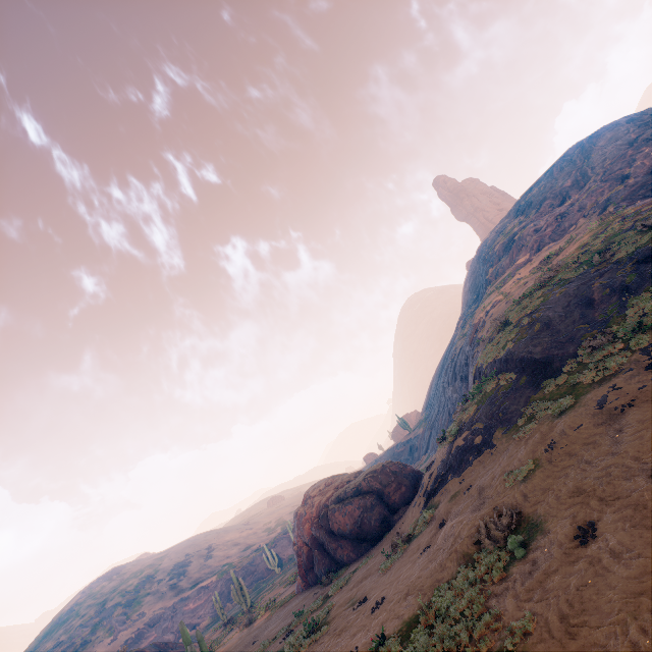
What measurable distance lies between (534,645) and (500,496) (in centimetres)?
611

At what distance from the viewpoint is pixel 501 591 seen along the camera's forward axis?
6.65 metres

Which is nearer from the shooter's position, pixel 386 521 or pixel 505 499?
pixel 505 499

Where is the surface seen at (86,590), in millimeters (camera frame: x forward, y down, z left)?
(67688, 54890, 49814)

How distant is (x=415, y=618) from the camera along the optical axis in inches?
318

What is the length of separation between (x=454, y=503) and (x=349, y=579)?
6947 mm

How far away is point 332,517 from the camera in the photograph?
65.3ft

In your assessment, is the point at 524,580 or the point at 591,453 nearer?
the point at 524,580

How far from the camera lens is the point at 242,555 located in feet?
192

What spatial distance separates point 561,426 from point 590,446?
1.64 metres

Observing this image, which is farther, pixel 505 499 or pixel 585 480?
pixel 505 499

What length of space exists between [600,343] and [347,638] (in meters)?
14.0

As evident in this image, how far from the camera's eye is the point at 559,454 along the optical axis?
9.86m

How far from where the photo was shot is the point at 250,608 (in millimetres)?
28781

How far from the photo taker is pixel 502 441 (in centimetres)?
1426

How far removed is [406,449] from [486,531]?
5092 centimetres

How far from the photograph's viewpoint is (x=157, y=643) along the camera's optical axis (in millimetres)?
30250

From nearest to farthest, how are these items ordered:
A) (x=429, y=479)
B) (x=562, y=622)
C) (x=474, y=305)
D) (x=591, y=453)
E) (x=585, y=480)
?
(x=562, y=622), (x=585, y=480), (x=591, y=453), (x=429, y=479), (x=474, y=305)

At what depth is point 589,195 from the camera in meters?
37.5

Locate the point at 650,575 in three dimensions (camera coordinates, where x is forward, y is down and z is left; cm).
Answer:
(463, 354, -461)

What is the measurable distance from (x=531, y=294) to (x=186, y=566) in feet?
244

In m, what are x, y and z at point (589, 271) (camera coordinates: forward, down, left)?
(18.69, -3.12, -15.10)

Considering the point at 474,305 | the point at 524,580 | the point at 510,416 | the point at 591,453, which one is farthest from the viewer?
the point at 474,305
